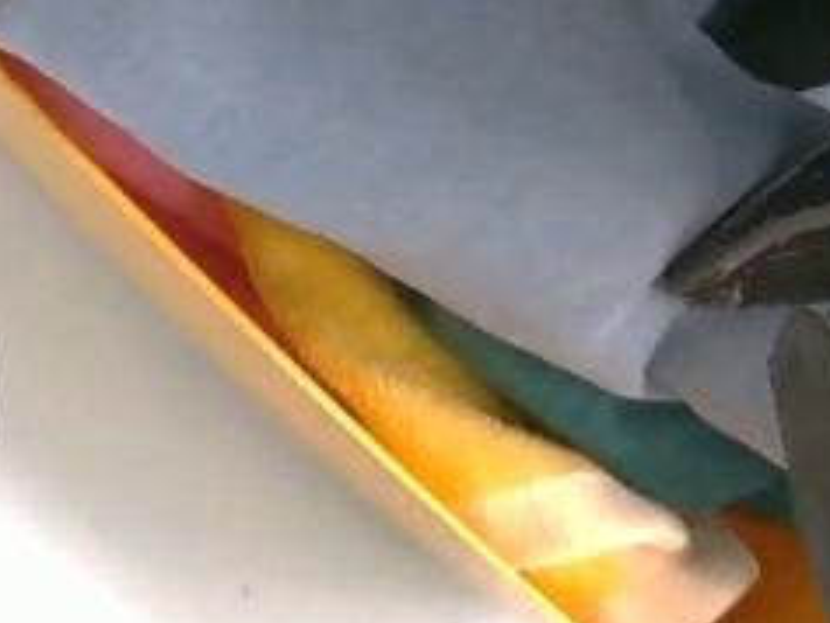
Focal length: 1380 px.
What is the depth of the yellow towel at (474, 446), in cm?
29.2
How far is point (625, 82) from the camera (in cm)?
22.8
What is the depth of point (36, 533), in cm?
32.6
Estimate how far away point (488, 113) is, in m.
0.223
